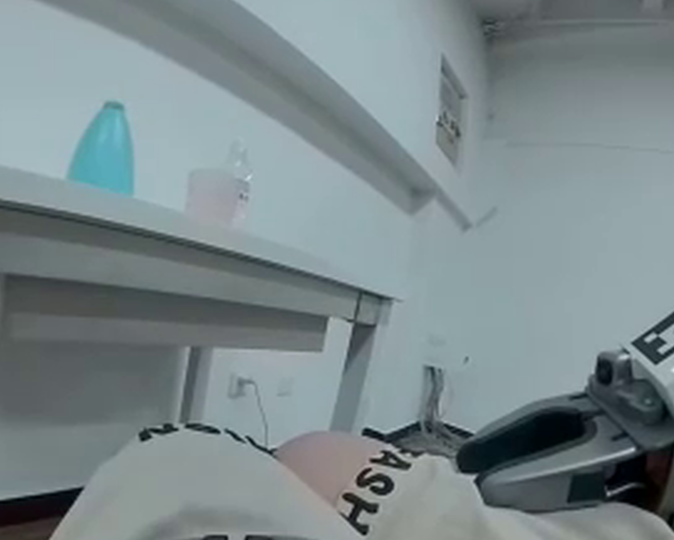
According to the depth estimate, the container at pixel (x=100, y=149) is 0.36 m from the camera.
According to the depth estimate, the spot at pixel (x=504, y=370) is 2.35 m from the camera.
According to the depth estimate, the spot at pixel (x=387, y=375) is 2.07 m from the camera.
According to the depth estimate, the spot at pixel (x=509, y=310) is 2.42 m from the camera.
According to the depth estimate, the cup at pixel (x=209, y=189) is 0.51 m from the camera.
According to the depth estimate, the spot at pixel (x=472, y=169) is 2.56 m from the camera.
